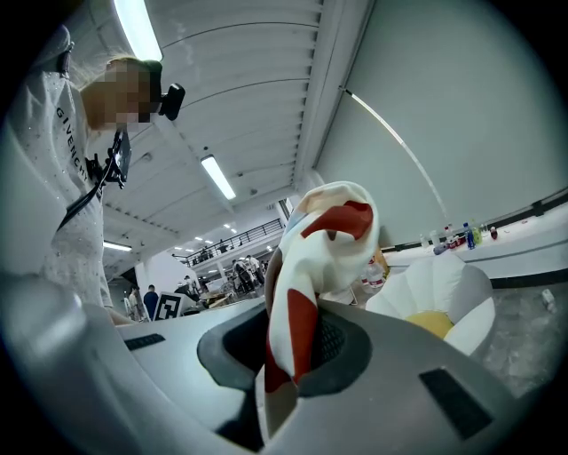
The distance between the lens and the surface at [182, 154] is 5.3 ft.
Along the camera's viewing axis, the surface at [196, 244] is 20.8 ft out.
Seen from the camera, the surface at [406, 222] lies at a depth of 4.6 ft.
The range from the camera to the surface at [223, 195] is 8.7 ft.
From the lens, the surface at [258, 248] is about 23.7 ft away.
Seen from the camera, the surface at [401, 261] lies at a depth of 4.6 ft.
The surface at [344, 173] has a depth from the camera of 7.3 ft.
